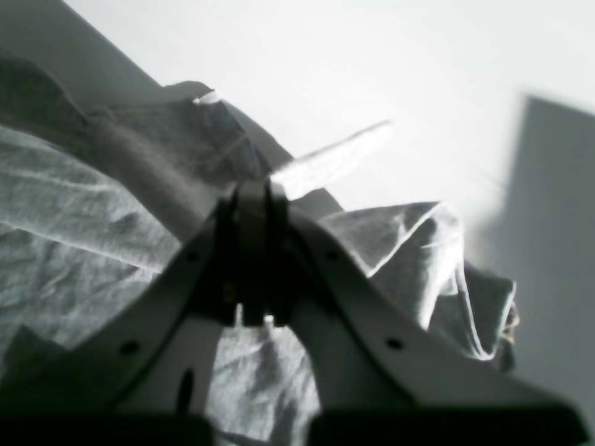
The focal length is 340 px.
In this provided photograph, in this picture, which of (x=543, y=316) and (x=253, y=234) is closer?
(x=253, y=234)

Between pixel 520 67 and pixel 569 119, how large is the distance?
0.048 meters

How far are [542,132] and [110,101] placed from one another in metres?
0.282

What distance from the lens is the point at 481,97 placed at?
0.237 meters

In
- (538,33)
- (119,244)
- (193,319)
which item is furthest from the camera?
(538,33)

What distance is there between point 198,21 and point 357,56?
0.108 metres

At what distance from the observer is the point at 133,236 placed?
17.5cm

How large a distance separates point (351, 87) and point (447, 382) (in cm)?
20.6

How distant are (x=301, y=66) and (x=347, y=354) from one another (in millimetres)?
202

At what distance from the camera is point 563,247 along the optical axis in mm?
236

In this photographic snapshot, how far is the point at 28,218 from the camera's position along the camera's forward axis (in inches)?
6.58

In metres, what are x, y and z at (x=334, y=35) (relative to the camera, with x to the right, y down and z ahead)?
(0.024, -0.124, 0.229)

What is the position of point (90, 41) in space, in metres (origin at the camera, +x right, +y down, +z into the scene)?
(-0.135, -0.119, 0.208)

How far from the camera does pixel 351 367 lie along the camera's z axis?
65mm

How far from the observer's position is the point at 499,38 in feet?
0.800

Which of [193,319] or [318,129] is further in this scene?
[318,129]

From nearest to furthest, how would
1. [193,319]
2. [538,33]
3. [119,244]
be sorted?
1. [193,319]
2. [119,244]
3. [538,33]

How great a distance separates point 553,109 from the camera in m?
0.243

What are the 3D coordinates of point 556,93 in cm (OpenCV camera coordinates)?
(17.2, -8.7, 24.4)

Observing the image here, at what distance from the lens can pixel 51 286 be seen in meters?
0.169

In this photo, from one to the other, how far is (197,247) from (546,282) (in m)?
0.237

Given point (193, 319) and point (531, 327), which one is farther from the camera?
point (531, 327)

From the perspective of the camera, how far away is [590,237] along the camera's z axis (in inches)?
9.41
